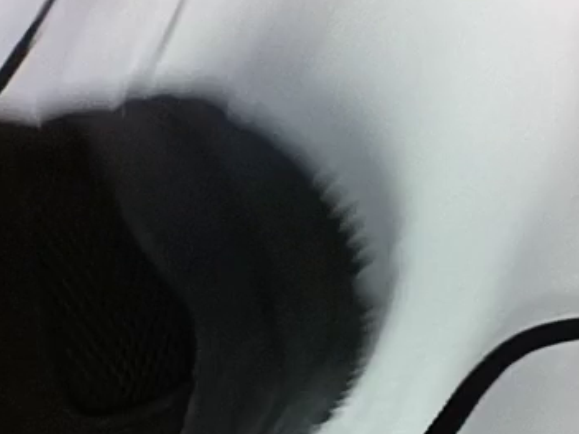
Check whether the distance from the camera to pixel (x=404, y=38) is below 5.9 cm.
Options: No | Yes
No
